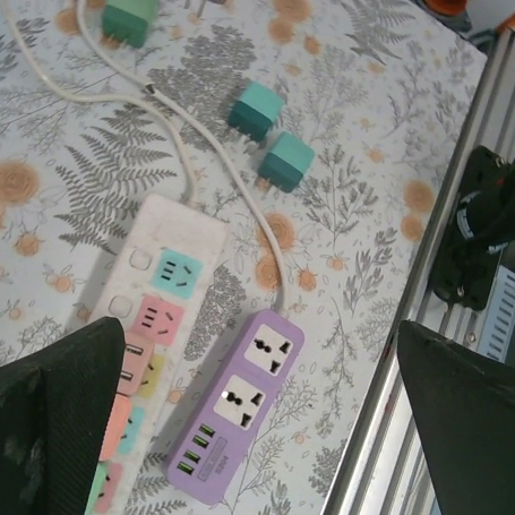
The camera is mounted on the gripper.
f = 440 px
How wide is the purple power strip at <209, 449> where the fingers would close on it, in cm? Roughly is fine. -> Around 5cm.
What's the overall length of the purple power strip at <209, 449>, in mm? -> Around 157mm.
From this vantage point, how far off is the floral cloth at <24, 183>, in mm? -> Around 380mm.
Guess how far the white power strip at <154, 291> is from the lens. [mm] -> Around 360mm.
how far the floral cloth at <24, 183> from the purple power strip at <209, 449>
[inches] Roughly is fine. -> Around 11in.
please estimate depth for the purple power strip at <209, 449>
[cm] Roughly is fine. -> Around 34cm.
